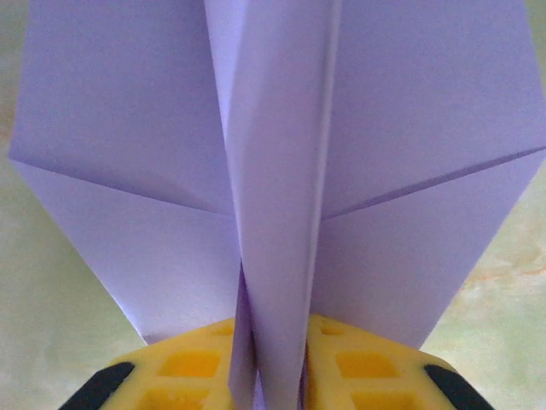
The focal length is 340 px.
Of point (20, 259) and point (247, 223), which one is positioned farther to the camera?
point (20, 259)

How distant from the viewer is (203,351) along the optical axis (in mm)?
66

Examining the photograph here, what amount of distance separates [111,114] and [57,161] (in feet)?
0.054

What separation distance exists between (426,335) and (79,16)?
113mm

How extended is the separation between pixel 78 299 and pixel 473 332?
113 millimetres

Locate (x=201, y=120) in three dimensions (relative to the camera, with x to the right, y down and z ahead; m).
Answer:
(-0.016, -0.019, 0.076)

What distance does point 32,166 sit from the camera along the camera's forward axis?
77mm

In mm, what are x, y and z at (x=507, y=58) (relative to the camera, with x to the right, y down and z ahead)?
(55, -35, 78)

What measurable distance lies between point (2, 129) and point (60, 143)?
16 millimetres

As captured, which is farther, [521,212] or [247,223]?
[521,212]

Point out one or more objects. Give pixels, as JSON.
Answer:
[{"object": "paper plane", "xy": [273, 170]}]

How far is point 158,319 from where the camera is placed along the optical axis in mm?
84

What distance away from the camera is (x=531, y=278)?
9.8cm

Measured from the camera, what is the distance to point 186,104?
2.98 inches

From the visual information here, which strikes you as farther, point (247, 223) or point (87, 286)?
point (87, 286)

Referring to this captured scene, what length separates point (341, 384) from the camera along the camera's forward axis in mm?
56

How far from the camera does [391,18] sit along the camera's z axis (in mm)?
76

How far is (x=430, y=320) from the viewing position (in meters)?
0.087
